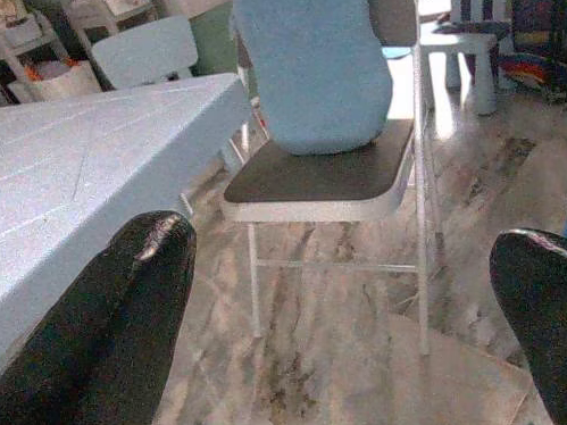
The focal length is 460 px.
* **viewer distance to the spot at (531, 276) (millimetres):** 86
* **camera distance the spot at (465, 250) minus the spot at (342, 414) (millimetres):** 252
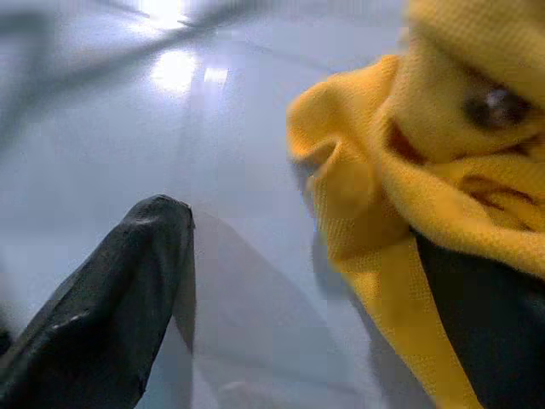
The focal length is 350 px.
* **viewer distance to the spot at (131, 203) (millimetres):** 96
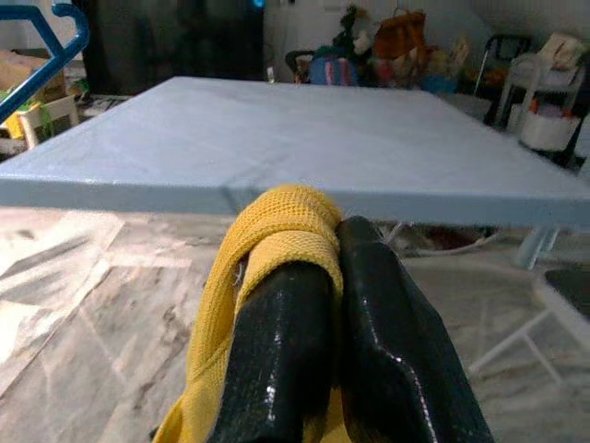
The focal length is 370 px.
* **viewer distance to the spot at (56, 339) (millimetres):** 1099
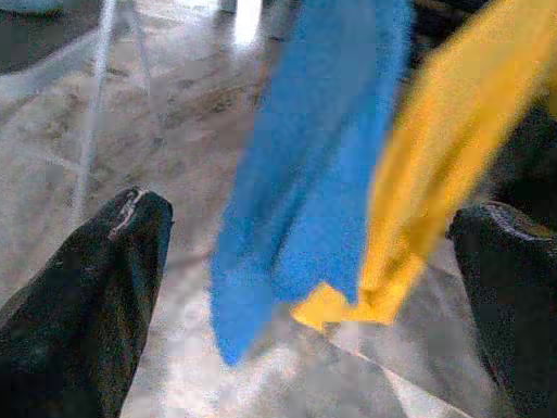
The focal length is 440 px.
* **viewer distance to the spot at (124, 157) (millimetres):** 1119
